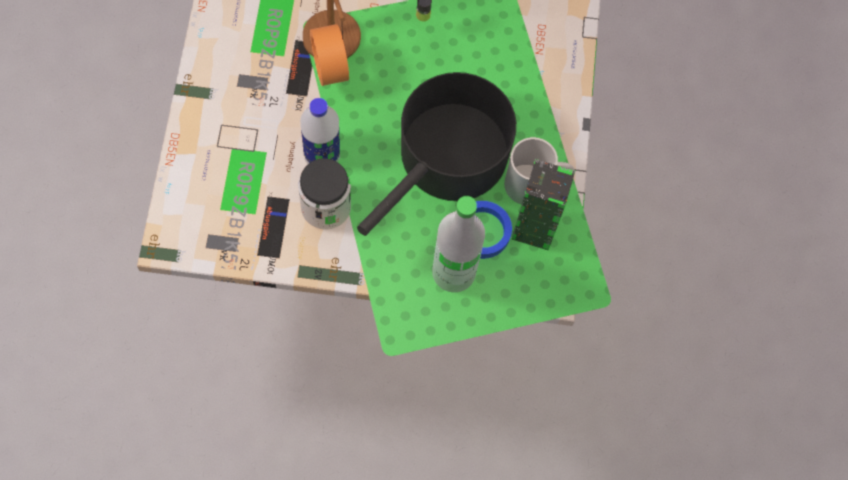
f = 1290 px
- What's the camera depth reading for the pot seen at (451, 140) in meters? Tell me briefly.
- Looking through the camera, the pot seen at (451, 140) is about 2.33 meters away.
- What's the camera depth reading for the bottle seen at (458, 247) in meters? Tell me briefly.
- Looking through the camera, the bottle seen at (458, 247) is about 2.05 meters away.
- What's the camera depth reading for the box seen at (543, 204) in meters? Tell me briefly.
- Looking through the camera, the box seen at (543, 204) is about 2.09 meters away.
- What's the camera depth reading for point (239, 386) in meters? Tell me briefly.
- Looking through the camera, point (239, 386) is about 2.82 meters away.
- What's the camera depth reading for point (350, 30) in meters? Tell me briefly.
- Looking through the camera, point (350, 30) is about 2.39 meters away.
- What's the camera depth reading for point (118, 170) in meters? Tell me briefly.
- Looking through the camera, point (118, 170) is about 2.99 meters away.
